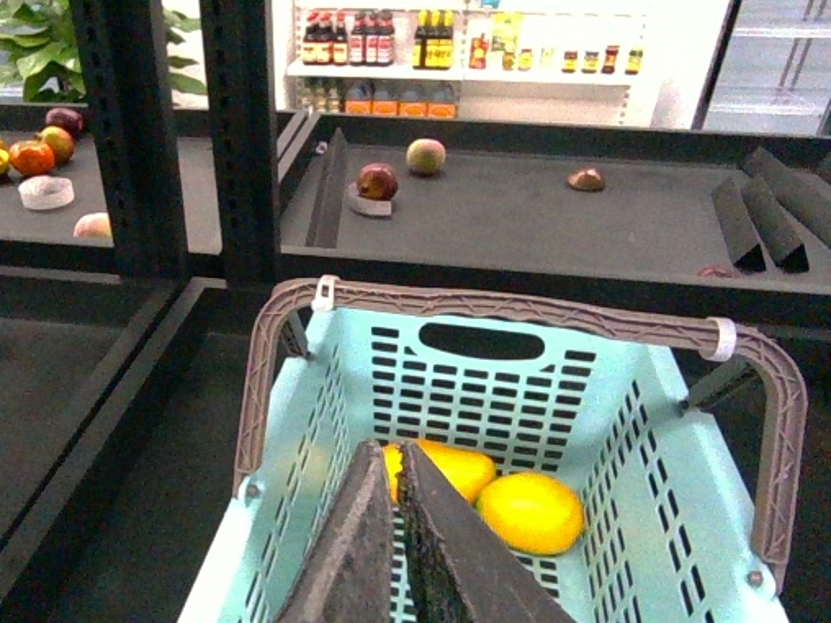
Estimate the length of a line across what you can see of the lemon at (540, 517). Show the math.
True size ≈ 8.0 cm
Edge pixels: (490, 484), (574, 540)
Size in pixels = √((574 − 490)² + (540 − 484)²) = 101 px
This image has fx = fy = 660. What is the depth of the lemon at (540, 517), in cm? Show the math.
Distance from the camera = focal length × true size / size in pixels = 660 × 8.0 / 101 = 52.3 cm
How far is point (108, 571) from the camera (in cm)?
55.9
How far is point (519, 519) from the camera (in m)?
0.541
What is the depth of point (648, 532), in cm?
44.4
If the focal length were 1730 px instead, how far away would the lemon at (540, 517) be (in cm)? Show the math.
Distance from the camera = focal length × true size / size in pixels = 1730 × 8.0 / 101 = 137.0 cm
